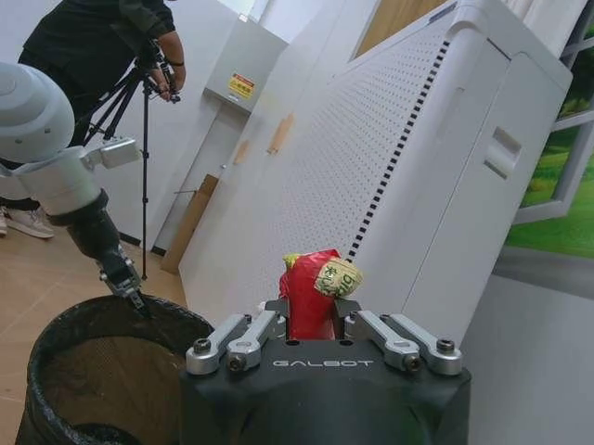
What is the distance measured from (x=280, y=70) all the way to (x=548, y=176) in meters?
1.849

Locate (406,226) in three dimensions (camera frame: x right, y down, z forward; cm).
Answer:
(18.5, 0.4, 59.4)

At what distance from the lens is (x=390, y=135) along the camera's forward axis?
0.641m

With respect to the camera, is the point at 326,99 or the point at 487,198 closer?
the point at 487,198

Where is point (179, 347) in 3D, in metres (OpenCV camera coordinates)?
(-0.170, 0.185, 0.544)

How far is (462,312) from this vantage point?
66.5 centimetres

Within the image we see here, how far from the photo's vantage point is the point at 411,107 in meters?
0.622

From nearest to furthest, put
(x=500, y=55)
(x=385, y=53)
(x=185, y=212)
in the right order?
(x=500, y=55), (x=385, y=53), (x=185, y=212)

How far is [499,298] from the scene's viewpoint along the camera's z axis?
0.910 meters

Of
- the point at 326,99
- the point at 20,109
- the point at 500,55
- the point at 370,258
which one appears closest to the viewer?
the point at 20,109

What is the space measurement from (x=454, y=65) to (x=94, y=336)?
0.696m

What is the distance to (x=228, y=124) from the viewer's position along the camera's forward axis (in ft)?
9.830

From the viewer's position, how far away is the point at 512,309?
0.871m

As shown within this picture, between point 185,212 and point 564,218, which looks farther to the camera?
point 185,212

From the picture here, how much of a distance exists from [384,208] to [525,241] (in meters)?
0.555

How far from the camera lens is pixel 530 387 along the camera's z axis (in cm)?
76.5

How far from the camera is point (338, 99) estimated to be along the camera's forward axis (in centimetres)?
96.3

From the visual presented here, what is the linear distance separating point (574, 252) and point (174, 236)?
242.8cm

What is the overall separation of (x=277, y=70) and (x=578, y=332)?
7.496 feet

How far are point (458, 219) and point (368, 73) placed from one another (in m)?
0.423

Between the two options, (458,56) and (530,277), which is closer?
(458,56)

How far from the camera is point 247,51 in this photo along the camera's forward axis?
2.883 meters

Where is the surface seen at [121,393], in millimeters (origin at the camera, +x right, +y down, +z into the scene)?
(-248, 245, 520)
